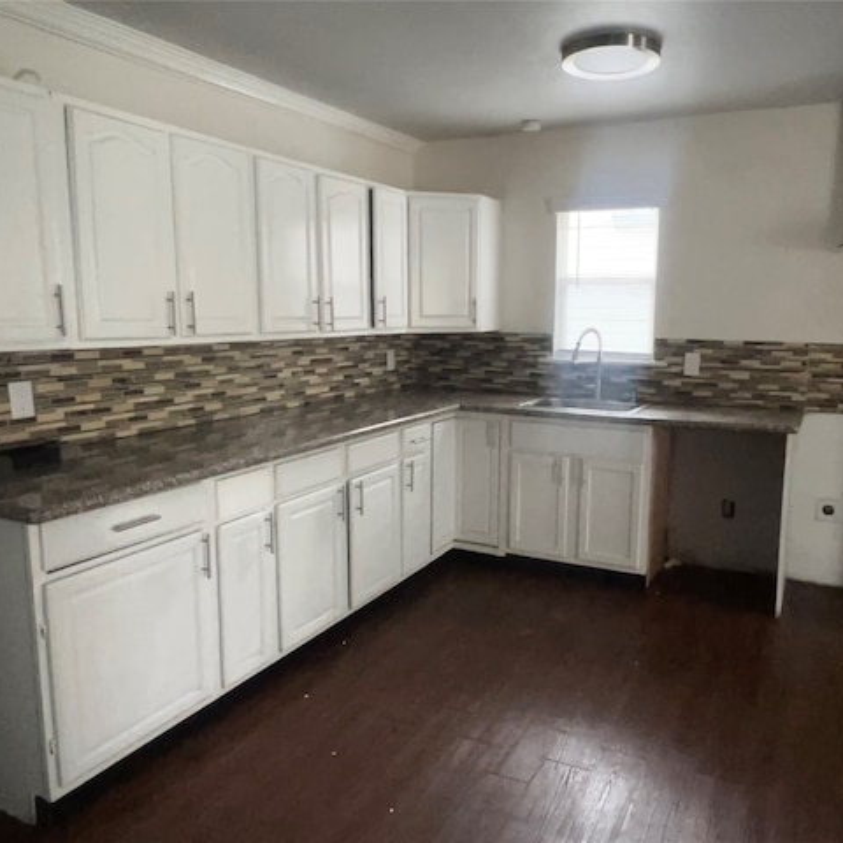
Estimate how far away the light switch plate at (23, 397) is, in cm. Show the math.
Endpoints: (21, 380), (21, 419)
True size ~ 12.7 cm
Size in pixels = 419 - 380 = 39 px
Focal length ~ 720 px
Depth = focal length * true size / size in pixels = 720 * 12.7 / 39 = 234.5 cm
